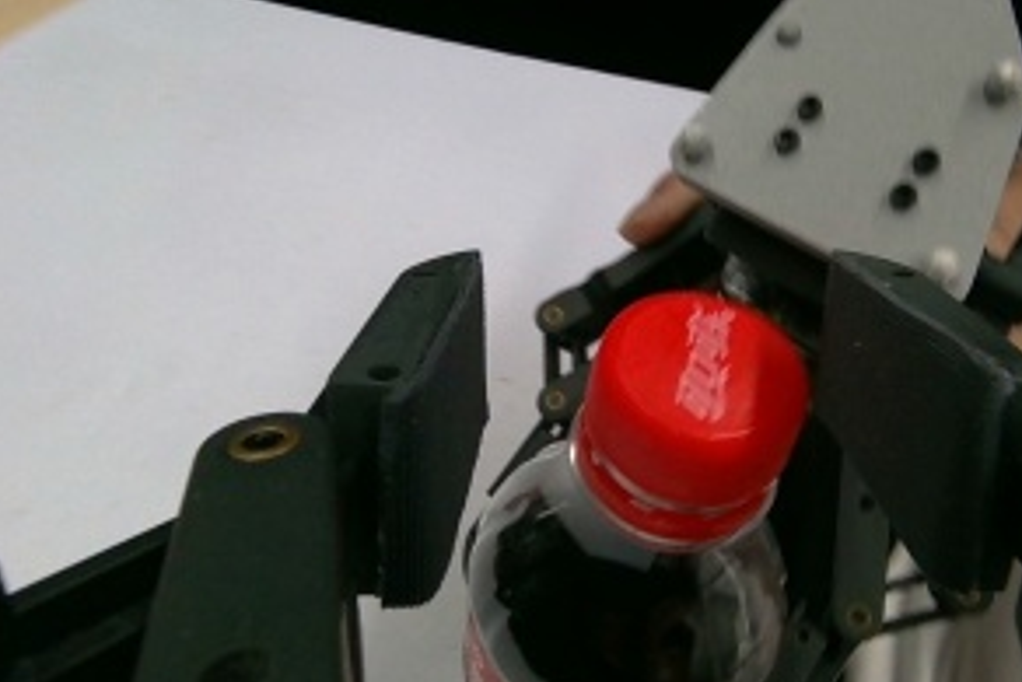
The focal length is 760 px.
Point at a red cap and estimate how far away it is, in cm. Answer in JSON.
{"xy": [694, 396], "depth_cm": 9.2}
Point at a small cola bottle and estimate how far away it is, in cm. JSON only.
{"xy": [624, 561], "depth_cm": 11.8}
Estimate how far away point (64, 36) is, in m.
0.484
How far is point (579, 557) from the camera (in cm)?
12.0
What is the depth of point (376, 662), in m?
0.264
